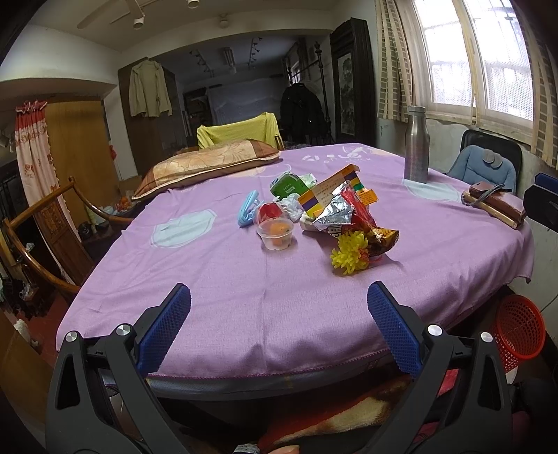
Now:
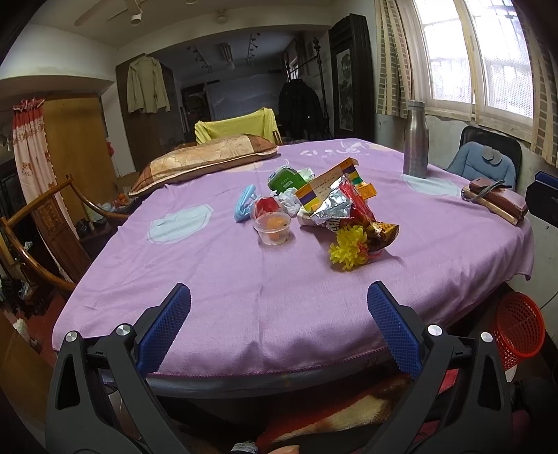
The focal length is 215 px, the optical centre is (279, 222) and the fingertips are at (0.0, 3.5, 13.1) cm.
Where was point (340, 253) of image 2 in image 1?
[341, 258]
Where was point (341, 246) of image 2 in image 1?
[343, 251]
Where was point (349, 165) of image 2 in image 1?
[351, 171]
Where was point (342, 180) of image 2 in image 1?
[344, 186]
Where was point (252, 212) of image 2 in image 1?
[255, 218]
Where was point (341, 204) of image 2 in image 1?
[343, 210]
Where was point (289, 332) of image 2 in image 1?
[292, 335]
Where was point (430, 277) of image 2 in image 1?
[430, 281]
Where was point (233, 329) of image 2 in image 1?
[237, 332]
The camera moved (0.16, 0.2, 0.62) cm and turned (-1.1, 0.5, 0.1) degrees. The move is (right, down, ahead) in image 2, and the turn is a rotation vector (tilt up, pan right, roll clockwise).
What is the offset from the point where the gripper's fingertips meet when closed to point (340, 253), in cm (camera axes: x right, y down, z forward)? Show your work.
Match in image 1: (341, 258)
Lens distortion: small
Without the rotation = (341, 258) rotated by (1.1, -0.5, -0.1) degrees = (339, 254)
Disparity in x = 339 - 340 = -1 px, too small to triangulate
Estimated depth ≈ 23.6 cm
Right of the camera ≈ 6.9 cm
Down from the camera ≈ 3.5 cm
From the fingertips = (right, down, depth) - fingertips = (6.9, 3.5, 23.6) - (0.0, 3.5, 13.1) = (6.9, 0.0, 10.5) cm
Between the fingers? no
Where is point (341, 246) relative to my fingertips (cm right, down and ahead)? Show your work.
Match in image 1: (343, 251)
Lens distortion: small
Without the rotation = (343, 251) rotated by (1.1, -0.5, -0.1) degrees = (341, 247)
Disparity in y = 247 - 246 = 1 px, too small to triangulate
Estimated depth ≈ 23.8 cm
Right of the camera ≈ 7.1 cm
Down from the camera ≈ 2.7 cm
From the fingertips = (right, down, depth) - fingertips = (7.1, 2.7, 23.8) - (0.0, 3.5, 13.1) = (7.1, -0.8, 10.7) cm
Between the fingers? no
